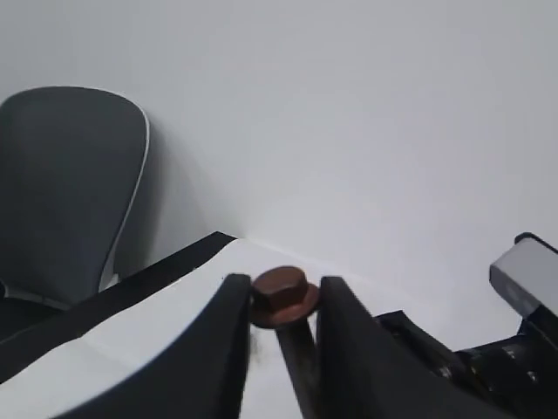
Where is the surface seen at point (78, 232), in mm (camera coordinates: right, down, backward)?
(-428, 89, -924)

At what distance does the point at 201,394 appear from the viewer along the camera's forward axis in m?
0.064

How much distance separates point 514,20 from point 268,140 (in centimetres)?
41.3

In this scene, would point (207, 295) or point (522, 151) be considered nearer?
point (522, 151)

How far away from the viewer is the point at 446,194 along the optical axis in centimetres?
65.8

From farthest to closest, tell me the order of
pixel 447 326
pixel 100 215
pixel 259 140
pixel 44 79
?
pixel 44 79, pixel 100 215, pixel 259 140, pixel 447 326

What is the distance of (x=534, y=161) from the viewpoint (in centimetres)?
59.0

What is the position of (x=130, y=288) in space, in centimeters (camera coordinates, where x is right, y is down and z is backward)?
(-23.6, 15.5, -68.5)

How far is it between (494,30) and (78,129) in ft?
2.614

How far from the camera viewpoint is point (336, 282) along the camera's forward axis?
11.0 centimetres

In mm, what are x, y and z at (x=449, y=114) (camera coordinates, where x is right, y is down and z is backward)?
(245, -110, -625)

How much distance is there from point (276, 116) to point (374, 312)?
14.47 inches

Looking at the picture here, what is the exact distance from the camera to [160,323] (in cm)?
61.1

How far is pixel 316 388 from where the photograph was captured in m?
0.115

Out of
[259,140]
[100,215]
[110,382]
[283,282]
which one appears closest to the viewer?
[283,282]

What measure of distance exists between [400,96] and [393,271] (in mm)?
292

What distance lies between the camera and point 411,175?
0.675m

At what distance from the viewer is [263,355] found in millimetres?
569

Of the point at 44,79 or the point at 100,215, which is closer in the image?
the point at 100,215

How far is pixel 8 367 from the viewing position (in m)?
0.509

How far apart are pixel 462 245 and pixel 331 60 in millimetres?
353

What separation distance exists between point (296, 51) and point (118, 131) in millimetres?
410

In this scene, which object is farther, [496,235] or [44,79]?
[44,79]
